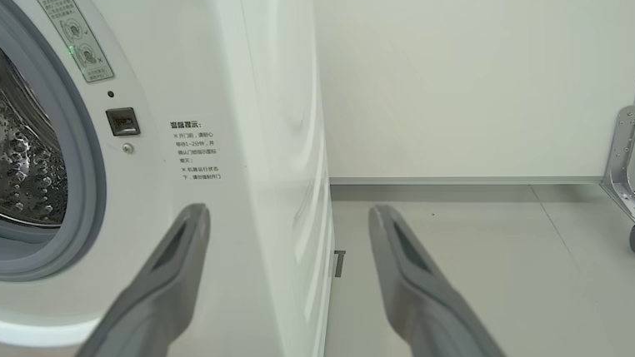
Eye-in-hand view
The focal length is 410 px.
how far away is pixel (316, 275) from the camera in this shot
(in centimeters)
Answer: 57.3
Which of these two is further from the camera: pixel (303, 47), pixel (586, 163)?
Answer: pixel (586, 163)
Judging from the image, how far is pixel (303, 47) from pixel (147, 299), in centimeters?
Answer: 48.1
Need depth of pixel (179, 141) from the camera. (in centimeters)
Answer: 28.2
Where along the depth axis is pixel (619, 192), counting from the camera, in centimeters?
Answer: 90.8
